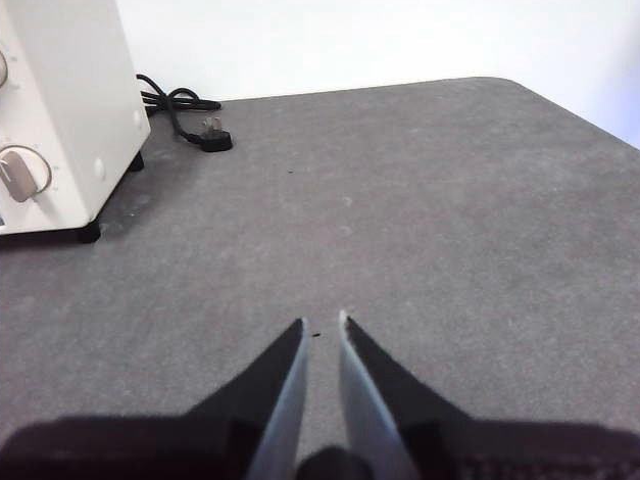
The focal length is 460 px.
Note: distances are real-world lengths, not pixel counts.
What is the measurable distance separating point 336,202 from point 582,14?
1.922ft

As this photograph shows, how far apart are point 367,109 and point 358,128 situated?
70 mm

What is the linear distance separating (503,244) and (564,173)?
15.1 centimetres

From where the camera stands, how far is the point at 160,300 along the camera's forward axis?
326 millimetres

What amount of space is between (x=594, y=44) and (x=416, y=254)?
2.083 ft

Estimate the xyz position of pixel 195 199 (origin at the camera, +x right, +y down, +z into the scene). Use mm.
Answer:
(-121, -39, 450)

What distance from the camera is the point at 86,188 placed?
36.2cm

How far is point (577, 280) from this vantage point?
0.32 metres

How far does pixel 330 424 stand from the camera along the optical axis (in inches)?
9.38

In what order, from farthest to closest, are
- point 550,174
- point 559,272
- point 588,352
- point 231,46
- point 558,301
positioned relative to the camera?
point 231,46 → point 550,174 → point 559,272 → point 558,301 → point 588,352

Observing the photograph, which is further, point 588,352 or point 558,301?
point 558,301

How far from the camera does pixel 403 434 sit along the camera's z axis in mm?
70

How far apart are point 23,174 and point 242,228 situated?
162mm

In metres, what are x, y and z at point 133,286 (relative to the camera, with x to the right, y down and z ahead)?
(-0.137, 0.034, 0.341)

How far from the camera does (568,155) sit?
48.4cm

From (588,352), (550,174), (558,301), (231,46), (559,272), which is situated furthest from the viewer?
(231,46)

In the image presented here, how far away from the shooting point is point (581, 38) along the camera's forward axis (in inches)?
29.10

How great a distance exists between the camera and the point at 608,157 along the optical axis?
47.3 centimetres

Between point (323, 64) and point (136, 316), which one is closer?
point (136, 316)

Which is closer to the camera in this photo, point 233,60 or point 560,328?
point 560,328

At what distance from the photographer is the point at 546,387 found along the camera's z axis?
0.25 m

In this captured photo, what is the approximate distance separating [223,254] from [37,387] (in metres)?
0.15

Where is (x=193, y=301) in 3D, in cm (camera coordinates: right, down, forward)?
(-8.8, 4.3, 32.3)
